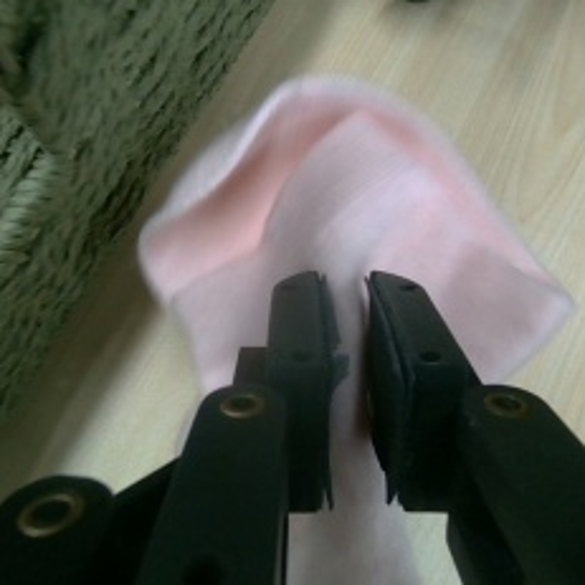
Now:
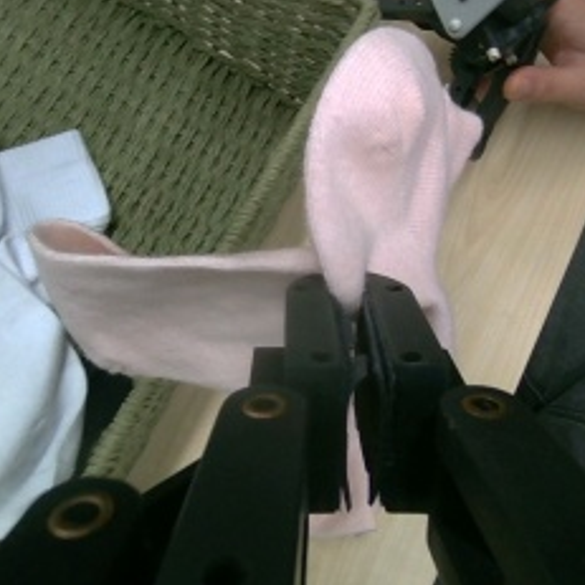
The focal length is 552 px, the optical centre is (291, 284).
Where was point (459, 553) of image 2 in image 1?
on the gripper
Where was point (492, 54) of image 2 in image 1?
out of view
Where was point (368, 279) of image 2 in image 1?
moved
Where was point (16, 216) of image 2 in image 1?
out of view
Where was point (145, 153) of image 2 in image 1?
out of view
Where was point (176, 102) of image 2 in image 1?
out of view
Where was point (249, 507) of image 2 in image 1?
on the gripper
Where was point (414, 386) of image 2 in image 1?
on the gripper
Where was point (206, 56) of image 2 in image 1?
out of view
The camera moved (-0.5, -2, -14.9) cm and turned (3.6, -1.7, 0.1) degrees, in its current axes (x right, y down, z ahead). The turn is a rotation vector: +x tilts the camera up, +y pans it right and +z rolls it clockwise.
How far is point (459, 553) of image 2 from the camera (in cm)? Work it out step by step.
Match in image 1: it moves with the camera, so can't triangulate
Depth: about 7.1 cm
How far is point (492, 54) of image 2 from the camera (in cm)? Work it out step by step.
Match in image 1: out of view, so can't triangulate
Depth: about 29.6 cm
